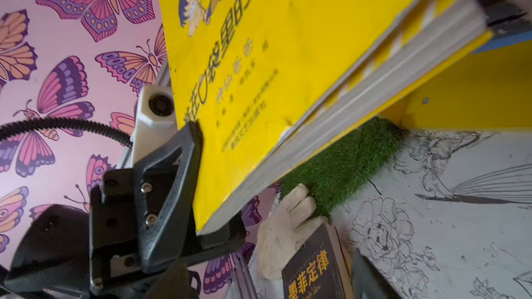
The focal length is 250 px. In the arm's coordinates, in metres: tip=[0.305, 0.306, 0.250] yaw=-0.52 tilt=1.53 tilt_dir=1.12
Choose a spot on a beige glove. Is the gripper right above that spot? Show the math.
Beige glove: at (284, 231)
Going straight down, the gripper lands: below the picture
Offset right in the picture ≈ -0.279 m
Offset up in the picture ≈ 0.285 m
Picture right, in the arm's axes = (cos(yaw), sin(yaw)) = (cos(-0.52), sin(-0.52)) = (0.868, -0.497)
Picture up, in the arm's axes = (-sin(yaw), cos(yaw)) = (0.497, 0.868)
Move = offset right × picture right + offset up × picture up = -0.279 × (0.868, -0.497) + 0.285 × (0.497, 0.868) = (-0.101, 0.386) m
Target = tip + move = (0.305, 0.306) + (-0.101, 0.386) = (0.204, 0.692) m
Length of the move = √((-0.101)² + 0.386²) = 0.399 m
Lined up (within 0.02 m)? 0.399 ≥ 0.02, so no
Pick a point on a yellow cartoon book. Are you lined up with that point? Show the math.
Yellow cartoon book: at (316, 8)
Going straight down, the gripper lands: below the picture
Offset right in the picture ≈ 0.078 m
Offset up in the picture ≈ 0.023 m
Picture right, in the arm's axes = (cos(yaw), sin(yaw)) = (cos(-0.52), sin(-0.52)) = (0.868, -0.497)
Picture up, in the arm's axes = (-sin(yaw), cos(yaw)) = (0.497, 0.868)
Move = offset right × picture right + offset up × picture up = 0.078 × (0.868, -0.497) + 0.023 × (0.497, 0.868) = (0.079, -0.019) m
Target = tip + move = (0.305, 0.306) + (0.079, -0.019) = (0.384, 0.287) m
Length of the move = √(0.079² + (-0.019)²) = 0.081 m
Lined up (within 0.02 m)? 0.081 ≥ 0.02, so no
